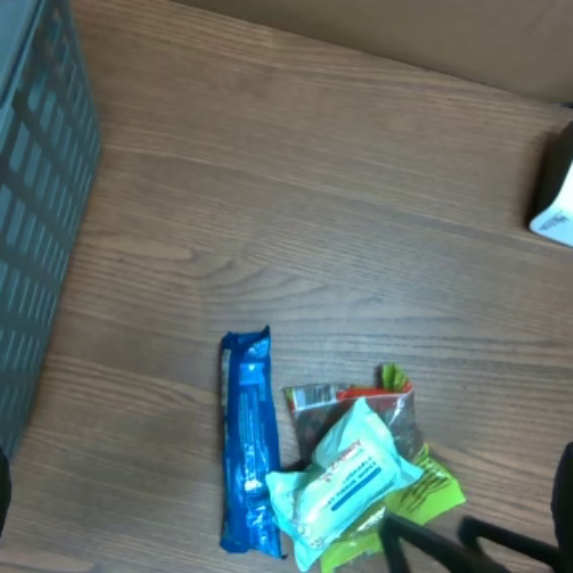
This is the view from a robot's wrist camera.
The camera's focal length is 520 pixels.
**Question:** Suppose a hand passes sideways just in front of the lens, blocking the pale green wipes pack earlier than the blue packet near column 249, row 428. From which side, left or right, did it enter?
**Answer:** right

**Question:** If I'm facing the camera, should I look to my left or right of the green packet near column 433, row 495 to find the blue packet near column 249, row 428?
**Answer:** right

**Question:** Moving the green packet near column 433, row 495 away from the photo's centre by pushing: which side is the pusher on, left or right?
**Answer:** left

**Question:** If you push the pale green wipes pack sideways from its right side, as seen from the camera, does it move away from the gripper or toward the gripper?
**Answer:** toward the gripper

